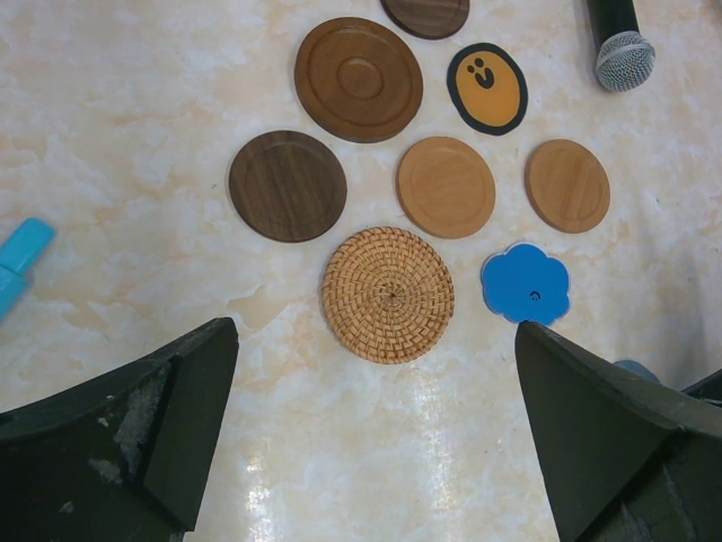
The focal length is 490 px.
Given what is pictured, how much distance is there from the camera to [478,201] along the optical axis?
1.369ft

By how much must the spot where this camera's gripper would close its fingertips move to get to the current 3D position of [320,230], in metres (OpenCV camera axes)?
(-0.034, -0.050, 0.228)

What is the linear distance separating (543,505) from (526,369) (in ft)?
1.03

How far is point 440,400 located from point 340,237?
150 mm

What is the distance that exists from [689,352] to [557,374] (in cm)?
43.7

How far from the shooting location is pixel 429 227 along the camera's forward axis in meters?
0.40

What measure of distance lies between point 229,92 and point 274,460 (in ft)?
0.92

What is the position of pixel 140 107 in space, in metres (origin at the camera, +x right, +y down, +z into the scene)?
(-0.164, -0.121, 0.363)

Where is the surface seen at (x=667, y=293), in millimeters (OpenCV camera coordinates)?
(296, 21, 461)

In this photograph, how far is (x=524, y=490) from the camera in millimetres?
387

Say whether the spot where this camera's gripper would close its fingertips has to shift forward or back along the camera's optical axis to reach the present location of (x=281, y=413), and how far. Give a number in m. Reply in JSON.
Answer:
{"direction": "forward", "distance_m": 0.201}

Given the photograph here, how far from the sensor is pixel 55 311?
1.066 ft

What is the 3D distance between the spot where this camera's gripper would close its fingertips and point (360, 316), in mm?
224

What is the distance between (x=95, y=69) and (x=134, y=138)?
0.06m

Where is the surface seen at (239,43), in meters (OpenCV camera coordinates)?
(-0.098, -0.183, 0.393)

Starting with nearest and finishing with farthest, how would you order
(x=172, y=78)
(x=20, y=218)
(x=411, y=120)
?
(x=20, y=218)
(x=172, y=78)
(x=411, y=120)

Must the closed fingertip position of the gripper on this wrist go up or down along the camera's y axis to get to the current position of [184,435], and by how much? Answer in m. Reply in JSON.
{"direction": "down", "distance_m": 0.018}

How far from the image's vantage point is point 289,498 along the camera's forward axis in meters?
0.34

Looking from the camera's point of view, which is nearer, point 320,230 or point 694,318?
point 320,230

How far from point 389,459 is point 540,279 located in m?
0.20

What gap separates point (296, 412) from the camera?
1.158 feet

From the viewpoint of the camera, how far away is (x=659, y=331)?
450 millimetres

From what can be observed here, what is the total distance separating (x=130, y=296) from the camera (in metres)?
0.34

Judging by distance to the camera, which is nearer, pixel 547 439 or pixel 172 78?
pixel 547 439

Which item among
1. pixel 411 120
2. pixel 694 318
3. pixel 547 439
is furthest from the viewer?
pixel 694 318

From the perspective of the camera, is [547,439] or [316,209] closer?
[547,439]

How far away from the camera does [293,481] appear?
34.4 cm
